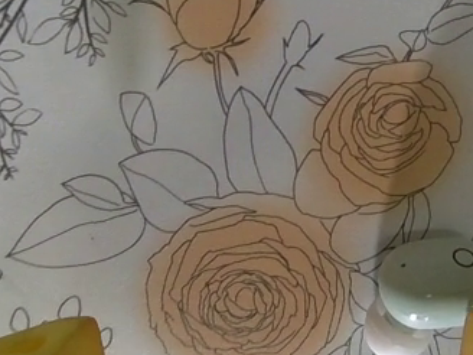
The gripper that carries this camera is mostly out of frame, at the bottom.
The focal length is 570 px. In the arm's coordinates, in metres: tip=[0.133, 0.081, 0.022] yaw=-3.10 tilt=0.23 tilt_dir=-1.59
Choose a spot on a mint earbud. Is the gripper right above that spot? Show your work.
Mint earbud: at (436, 280)
Where the gripper would land: (282, 298)
Offset right in the picture ≈ 0.026 m
Offset up in the picture ≈ 0.009 m
Picture right, in the arm's axes = (cos(yaw), sin(yaw)) = (cos(-3.10), sin(-3.10)) = (-0.999, -0.042)
Picture up, in the arm's axes = (-sin(yaw), cos(yaw)) = (0.042, -0.999)
Move = offset right × picture right + offset up × picture up = 0.026 × (-0.999, -0.042) + 0.009 × (0.042, -0.999) = (-0.026, -0.010) m
Target = tip + move = (0.133, 0.081) + (-0.026, -0.010) = (0.107, 0.071) m
Length of the move = √((-0.026)² + (-0.010)²) = 0.028 m
Lined up (within 0.02 m)? 0.028 ≥ 0.02, so no
